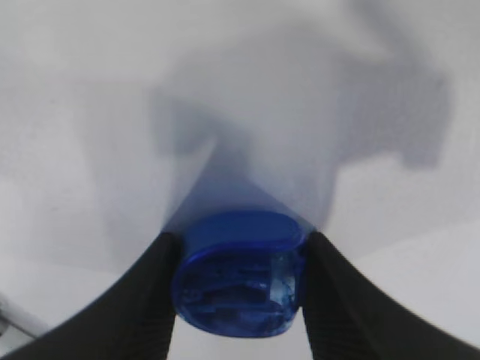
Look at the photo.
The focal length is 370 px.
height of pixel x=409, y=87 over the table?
about 0.0 cm

